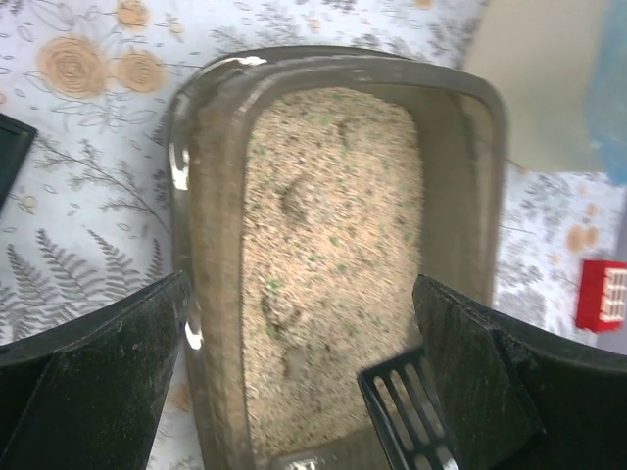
Point (55, 383) sits 71mm from the camera.
In this image, the depth of point (319, 18) is roughly 328mm.
From the lens, point (211, 424) is about 241mm away.
The distance separating point (617, 228) and point (55, 383) is roughly 737mm.
In this photo, of point (617, 228) and point (540, 196), the one closer to the camera is point (540, 196).
Between point (621, 267) and point (28, 374), the one more in the foreground is point (28, 374).
The direct distance between point (621, 267) and point (540, 196) works out to 176mm.
A string stretched from point (319, 18) to point (211, 424) would measure 327mm.
